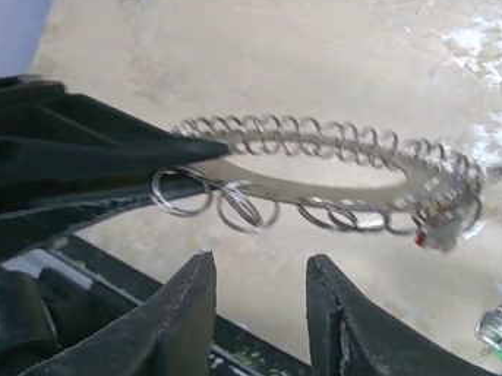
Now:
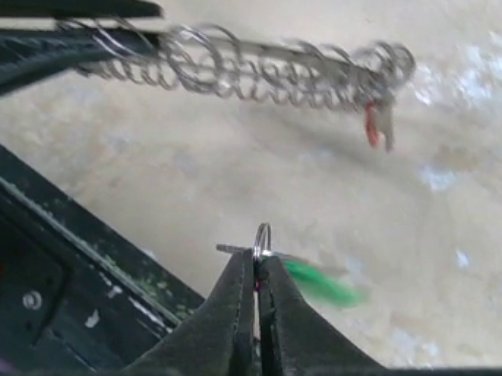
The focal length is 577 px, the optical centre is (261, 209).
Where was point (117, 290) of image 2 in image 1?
[219, 361]
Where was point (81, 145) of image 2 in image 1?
[180, 247]
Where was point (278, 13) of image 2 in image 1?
[327, 124]
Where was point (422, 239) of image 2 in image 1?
[465, 277]
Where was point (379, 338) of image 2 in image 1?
hidden
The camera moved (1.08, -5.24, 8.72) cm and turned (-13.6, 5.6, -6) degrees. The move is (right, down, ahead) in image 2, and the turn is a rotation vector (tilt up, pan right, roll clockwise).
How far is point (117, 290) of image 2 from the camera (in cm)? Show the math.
Same point in image 1: (219, 361)
Lens distortion: small
With the camera's turn undone = (219, 361) rotated by (13.6, -5.6, 6) degrees = (155, 214)
Shift in y = 214 − 290 = -76 px
Pixels from centre = 214 − 209 = 5 px
Depth = (focal length × move down − pixels from centre × move ahead) ÷ shift = (577 × (-5.24) − 5 × 8.72) ÷ (-76) = (-3023.48 − 43.6) ÷ (-76) = -3067.08 ÷ (-76) = 40.4 cm
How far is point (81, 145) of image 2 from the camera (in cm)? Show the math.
Same point in image 1: (180, 247)
Lens distortion: small
With the camera's turn undone = (180, 247) rotated by (13.6, -5.6, 6) degrees = (123, 96)
Shift in y = 96 − 145 = -49 px
Pixels from centre = 96 − 209 = -113 px
Depth = (focal length × move down − pixels from centre × move ahead) ÷ shift = (577 × (-5.24) − (-113) × 8.72) ÷ (-49) = (-3023.48 − (-985.36)) ÷ (-49) = -2038.12 ÷ (-49) = 41.6 cm
